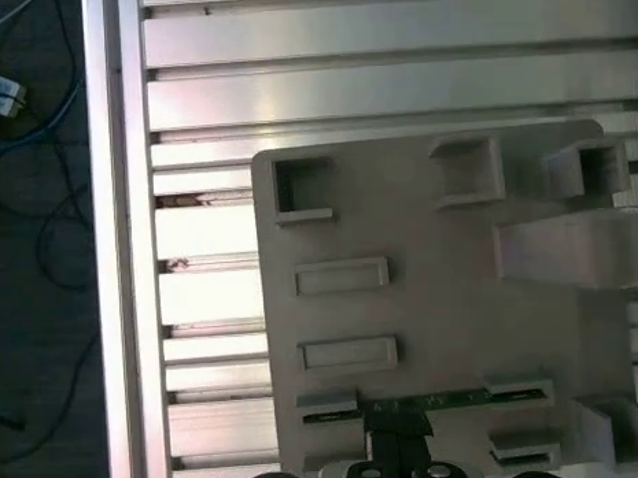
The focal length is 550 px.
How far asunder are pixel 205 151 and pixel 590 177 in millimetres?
231

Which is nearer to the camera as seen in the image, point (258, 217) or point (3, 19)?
point (258, 217)

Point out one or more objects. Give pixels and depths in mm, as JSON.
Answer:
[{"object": "grey plastic plate", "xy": [446, 302], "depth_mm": 320}]

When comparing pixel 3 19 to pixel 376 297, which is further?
pixel 3 19

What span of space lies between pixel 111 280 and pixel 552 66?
0.301 metres

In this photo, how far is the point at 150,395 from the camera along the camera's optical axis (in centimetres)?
33.7

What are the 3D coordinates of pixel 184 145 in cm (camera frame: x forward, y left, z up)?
(33.9, 8.2, 5.7)

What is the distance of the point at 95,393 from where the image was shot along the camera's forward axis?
1.151 m

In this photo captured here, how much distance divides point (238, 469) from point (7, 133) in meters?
1.097

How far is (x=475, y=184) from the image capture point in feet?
1.041

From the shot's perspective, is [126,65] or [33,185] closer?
[126,65]

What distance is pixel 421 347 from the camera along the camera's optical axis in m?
0.320

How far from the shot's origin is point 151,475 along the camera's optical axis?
1.104 ft

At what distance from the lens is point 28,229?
116.8 centimetres

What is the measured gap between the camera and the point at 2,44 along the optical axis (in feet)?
3.881

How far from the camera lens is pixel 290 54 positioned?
1.101 ft

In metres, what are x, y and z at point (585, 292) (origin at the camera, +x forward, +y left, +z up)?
(0.317, -0.161, -0.032)

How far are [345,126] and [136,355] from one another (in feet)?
0.621
